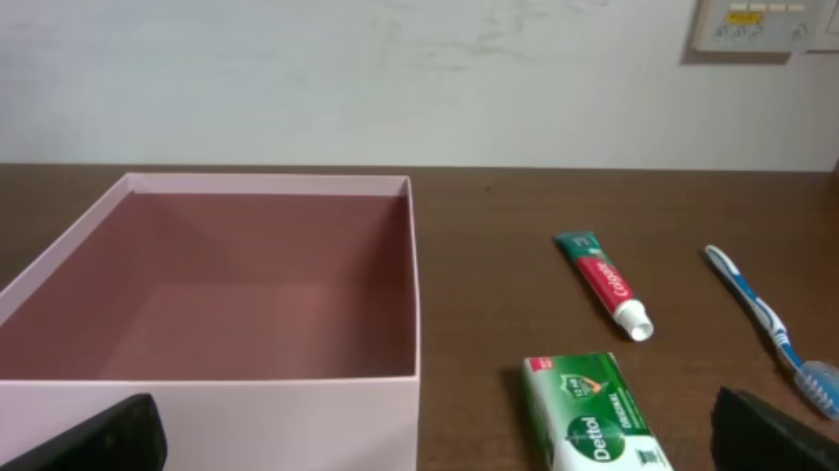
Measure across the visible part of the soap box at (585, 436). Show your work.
Physical size ≈ 5.4 cm
Opposite edges: (544, 449), (643, 420)
Size in pixels = √((643 − 544)² + (449 − 420)²) = 103 px
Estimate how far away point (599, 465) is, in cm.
25.4
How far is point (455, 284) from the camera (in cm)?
42.8
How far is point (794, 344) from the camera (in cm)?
37.7
